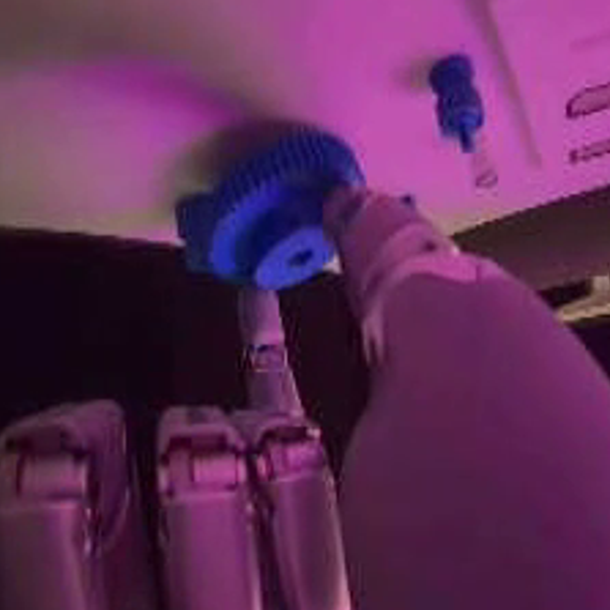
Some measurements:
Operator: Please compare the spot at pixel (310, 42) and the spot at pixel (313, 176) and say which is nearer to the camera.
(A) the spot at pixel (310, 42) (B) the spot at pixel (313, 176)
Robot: A
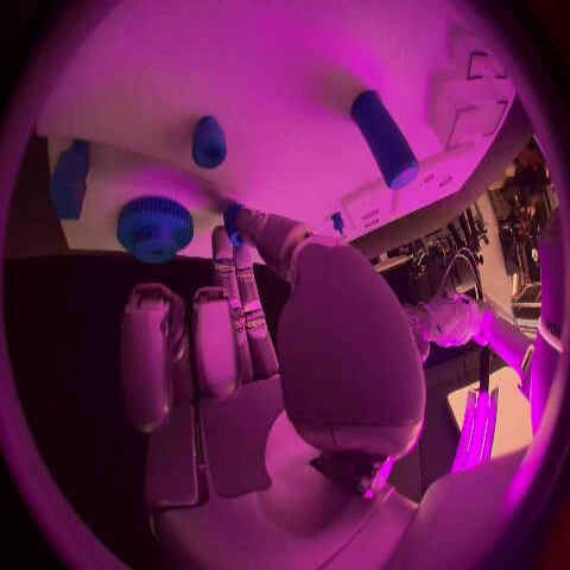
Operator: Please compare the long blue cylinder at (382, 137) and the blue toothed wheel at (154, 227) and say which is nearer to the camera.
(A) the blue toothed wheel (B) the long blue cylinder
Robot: B
